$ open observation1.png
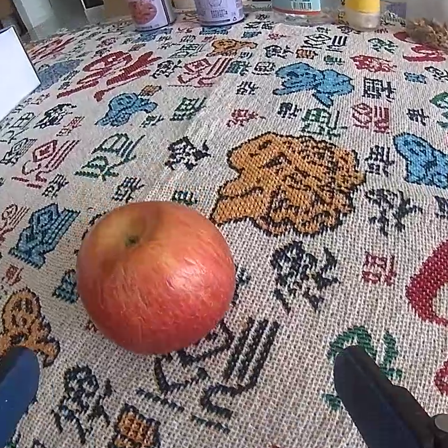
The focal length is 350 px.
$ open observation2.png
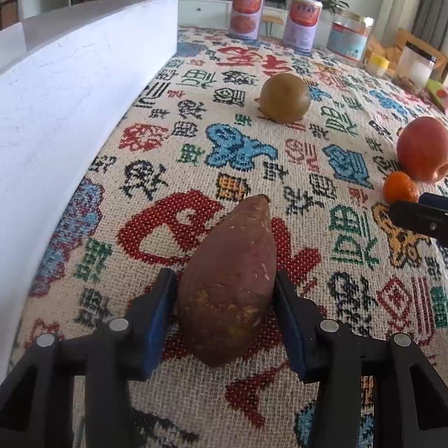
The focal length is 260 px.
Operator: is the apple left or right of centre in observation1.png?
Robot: Left
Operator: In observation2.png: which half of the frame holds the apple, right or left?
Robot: Right
